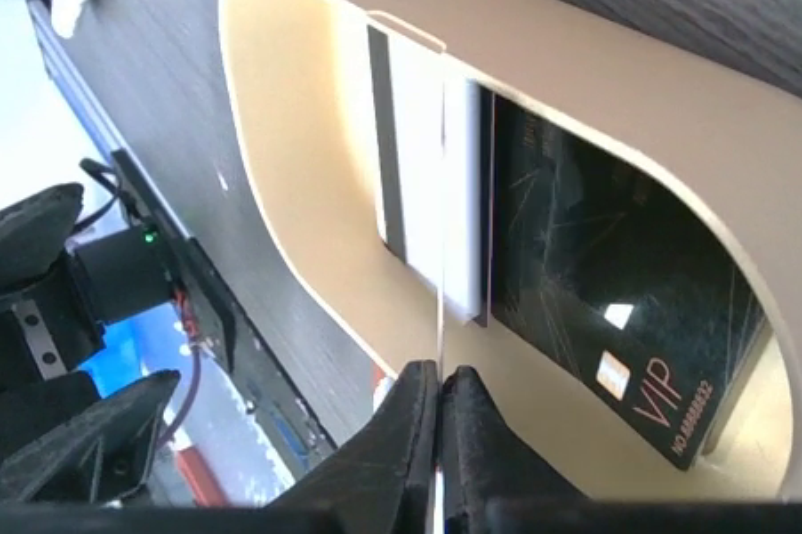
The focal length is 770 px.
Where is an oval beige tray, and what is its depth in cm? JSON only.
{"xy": [774, 175], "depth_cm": 10.3}
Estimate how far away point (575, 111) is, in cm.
10.9
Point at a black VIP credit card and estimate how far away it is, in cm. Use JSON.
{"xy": [621, 294], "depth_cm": 16.6}
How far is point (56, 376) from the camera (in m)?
0.35
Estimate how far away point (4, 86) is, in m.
0.74
